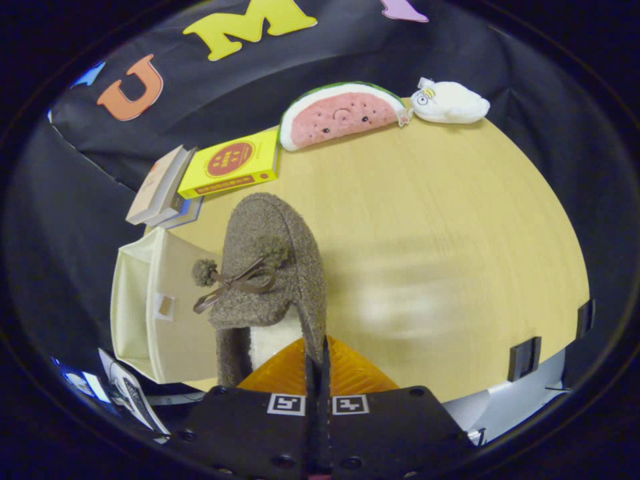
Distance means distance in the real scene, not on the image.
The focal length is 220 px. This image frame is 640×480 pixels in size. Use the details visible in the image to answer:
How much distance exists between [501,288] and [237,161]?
0.620 metres

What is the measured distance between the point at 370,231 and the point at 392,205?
0.227ft

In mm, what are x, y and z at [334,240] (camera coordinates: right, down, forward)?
(24, 1, 356)

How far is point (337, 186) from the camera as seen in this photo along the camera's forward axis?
409 mm

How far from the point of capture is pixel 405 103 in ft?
1.528

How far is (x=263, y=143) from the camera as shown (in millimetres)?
487

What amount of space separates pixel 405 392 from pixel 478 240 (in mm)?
319

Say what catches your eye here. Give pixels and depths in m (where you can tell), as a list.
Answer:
- yellow book (234,163): 0.468 m
- wooden table (441,233): 0.305 m
- cream storage box (151,313)
- white plush (451,103): 0.309 m
- brown fuzzy shoe (271,267)
- watermelon plush (341,113): 0.386 m

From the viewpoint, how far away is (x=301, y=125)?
0.411m

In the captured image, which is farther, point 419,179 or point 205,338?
point 419,179

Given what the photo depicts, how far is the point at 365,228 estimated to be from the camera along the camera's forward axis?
351 millimetres

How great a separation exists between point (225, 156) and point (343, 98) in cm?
33.7

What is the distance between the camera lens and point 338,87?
0.356 meters

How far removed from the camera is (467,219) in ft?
0.985

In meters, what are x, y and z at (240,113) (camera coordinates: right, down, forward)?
(-0.292, -0.524, 0.605)

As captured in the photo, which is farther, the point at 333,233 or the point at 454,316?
the point at 333,233

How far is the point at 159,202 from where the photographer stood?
46.7 centimetres

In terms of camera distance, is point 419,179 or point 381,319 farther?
point 419,179
